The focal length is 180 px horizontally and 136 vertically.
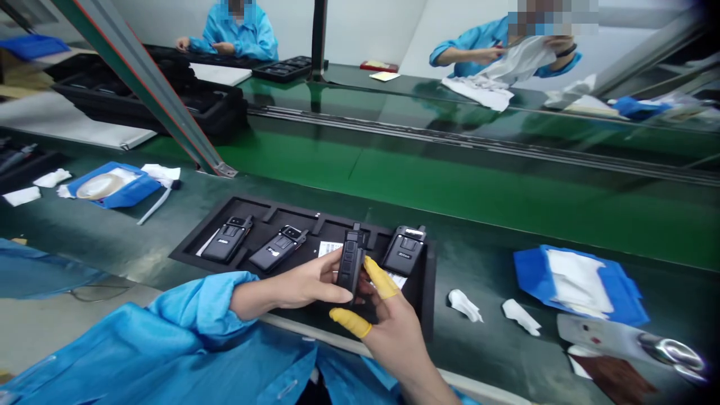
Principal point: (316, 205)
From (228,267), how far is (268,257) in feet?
0.256

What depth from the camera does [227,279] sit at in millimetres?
246

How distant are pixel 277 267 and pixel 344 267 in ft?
0.592

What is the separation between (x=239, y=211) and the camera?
1.439ft

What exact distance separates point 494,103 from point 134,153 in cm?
150.2

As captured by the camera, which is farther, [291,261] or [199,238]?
[199,238]

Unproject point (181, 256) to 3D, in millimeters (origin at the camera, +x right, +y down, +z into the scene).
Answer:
(-264, 134, 356)

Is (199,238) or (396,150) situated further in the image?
(396,150)

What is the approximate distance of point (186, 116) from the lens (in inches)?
14.04

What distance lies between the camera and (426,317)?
299 mm

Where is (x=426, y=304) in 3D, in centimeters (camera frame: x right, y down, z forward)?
(18.9, 22.4, 31.0)

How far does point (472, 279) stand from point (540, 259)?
129 mm

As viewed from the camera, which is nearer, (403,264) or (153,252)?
(403,264)

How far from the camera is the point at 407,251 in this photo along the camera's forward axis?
345mm

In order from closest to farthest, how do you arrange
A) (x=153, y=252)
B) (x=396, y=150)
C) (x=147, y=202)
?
(x=153, y=252) < (x=147, y=202) < (x=396, y=150)

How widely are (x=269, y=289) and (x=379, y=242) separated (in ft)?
0.830

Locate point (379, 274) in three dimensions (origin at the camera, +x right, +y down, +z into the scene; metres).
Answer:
(0.077, 0.112, 0.222)

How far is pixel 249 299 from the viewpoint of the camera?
0.734ft

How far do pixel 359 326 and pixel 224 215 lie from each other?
1.248 ft

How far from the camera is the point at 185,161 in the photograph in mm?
553

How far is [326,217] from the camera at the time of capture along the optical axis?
16.09 inches

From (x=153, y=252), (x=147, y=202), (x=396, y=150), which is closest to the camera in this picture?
(x=153, y=252)

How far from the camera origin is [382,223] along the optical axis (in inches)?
16.81
